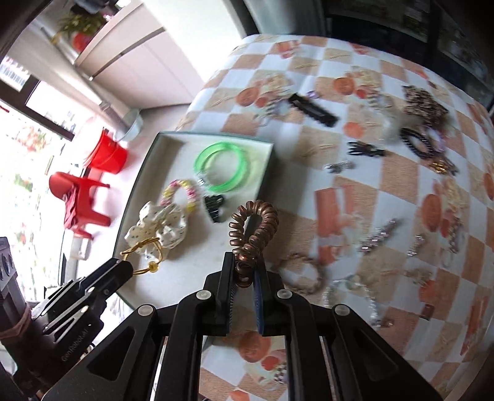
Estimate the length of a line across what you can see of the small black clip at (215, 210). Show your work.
Actual size ≈ 3.6 cm
Edges: (214, 195), (217, 222)
Size in pixels = √((217 - 214)² + (222 - 195)²) = 27 px
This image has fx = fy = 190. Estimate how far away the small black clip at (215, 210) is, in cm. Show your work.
Depth = focal length · actual size / size in pixels = 190 · 3.6 / 27 = 25.3 cm
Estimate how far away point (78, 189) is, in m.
0.999
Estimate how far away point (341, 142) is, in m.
0.224
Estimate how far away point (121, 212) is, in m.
1.172
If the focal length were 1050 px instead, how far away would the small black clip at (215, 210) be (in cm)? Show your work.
Depth = focal length · actual size / size in pixels = 1050 · 3.6 / 27 = 140.0 cm
